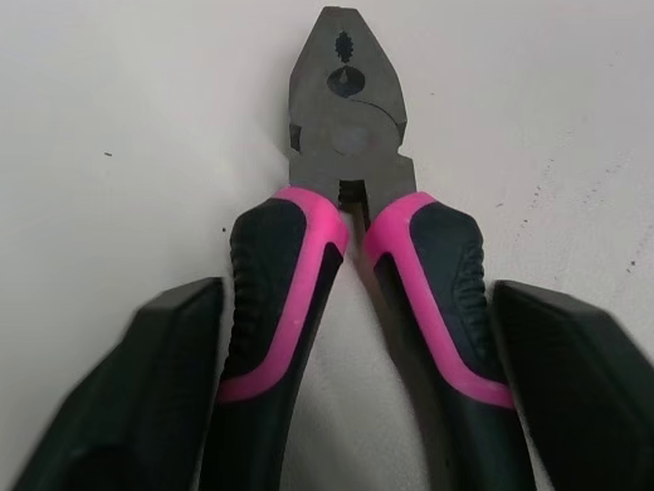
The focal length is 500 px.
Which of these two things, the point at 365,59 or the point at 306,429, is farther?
the point at 365,59

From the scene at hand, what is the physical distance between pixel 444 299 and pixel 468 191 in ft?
0.130

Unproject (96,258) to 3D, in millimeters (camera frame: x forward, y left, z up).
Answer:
(104, 49, -3)

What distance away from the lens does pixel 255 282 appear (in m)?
0.085

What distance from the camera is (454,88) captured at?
0.407 feet

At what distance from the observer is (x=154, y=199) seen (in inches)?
4.36

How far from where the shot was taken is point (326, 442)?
3.43 inches

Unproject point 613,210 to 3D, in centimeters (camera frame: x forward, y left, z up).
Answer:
(11.2, -6.4, 0.8)

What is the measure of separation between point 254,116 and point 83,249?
50 millimetres

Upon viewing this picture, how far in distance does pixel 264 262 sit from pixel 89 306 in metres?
0.040

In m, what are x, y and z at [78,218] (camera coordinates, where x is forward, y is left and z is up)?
(0.109, 0.056, 0.006)

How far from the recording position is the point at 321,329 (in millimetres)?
95

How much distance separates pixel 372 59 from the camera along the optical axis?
0.118 m

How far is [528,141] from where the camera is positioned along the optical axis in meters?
0.119

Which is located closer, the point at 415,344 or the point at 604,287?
the point at 415,344

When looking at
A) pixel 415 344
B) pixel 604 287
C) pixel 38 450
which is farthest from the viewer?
pixel 604 287

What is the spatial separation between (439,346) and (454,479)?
0.020m

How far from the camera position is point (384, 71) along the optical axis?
11.6cm

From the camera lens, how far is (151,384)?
0.064 metres

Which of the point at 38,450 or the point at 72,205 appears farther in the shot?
the point at 72,205

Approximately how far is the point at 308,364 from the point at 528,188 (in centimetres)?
6.4

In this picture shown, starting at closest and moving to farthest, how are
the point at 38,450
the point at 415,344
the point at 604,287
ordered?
1. the point at 38,450
2. the point at 415,344
3. the point at 604,287

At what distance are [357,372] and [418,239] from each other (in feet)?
0.090
